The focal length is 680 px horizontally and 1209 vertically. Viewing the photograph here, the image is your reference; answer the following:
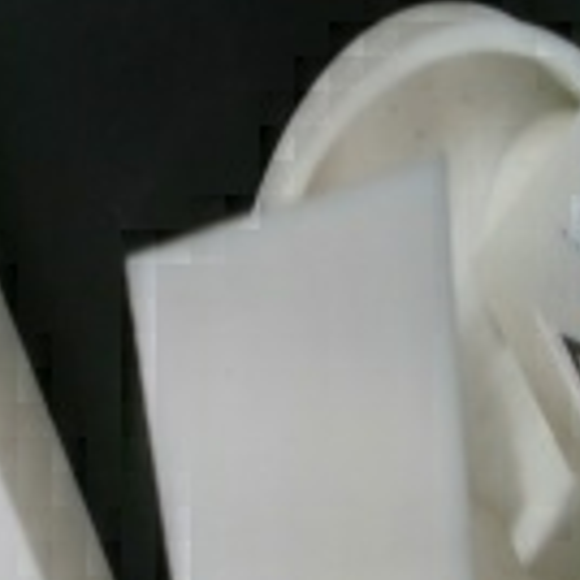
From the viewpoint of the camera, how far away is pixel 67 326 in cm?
17.5

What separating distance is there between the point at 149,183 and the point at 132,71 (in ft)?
0.052

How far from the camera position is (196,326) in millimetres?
75

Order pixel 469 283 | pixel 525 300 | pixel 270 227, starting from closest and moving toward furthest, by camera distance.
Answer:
pixel 270 227 < pixel 525 300 < pixel 469 283

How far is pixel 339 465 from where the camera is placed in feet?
0.256

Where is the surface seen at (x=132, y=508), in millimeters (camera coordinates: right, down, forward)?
(-43, 34, 183)

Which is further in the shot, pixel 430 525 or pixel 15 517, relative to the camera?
pixel 15 517

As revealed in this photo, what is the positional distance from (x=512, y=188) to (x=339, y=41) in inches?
1.73

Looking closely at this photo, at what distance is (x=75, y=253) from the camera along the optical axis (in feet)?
0.566

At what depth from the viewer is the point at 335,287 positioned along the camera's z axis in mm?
75

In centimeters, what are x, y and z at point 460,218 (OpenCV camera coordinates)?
(3.9, -0.9, 16.3)

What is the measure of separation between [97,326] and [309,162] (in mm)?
69

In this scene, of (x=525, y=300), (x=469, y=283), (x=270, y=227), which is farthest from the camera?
(x=469, y=283)

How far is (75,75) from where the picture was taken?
0.545 ft

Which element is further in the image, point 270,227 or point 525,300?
point 525,300

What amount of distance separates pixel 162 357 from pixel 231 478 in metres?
0.011

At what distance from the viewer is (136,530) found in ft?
0.604

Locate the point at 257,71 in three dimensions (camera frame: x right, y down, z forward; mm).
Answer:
(-8, -30, 168)

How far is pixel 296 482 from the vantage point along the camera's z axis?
78 mm

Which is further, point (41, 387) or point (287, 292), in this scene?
point (41, 387)

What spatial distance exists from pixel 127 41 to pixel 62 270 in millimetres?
37

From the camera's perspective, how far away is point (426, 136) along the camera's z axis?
0.519 feet
